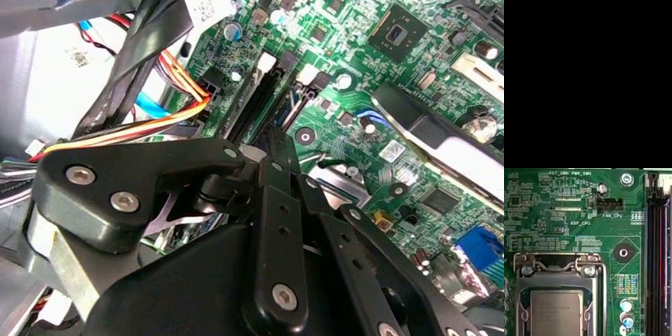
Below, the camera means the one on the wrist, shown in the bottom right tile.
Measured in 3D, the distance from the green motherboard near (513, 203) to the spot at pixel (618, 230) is 0.06 m.
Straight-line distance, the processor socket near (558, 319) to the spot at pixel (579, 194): 0.07 m.
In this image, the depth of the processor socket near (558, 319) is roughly 0.19 m.
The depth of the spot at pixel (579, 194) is 0.20 m.
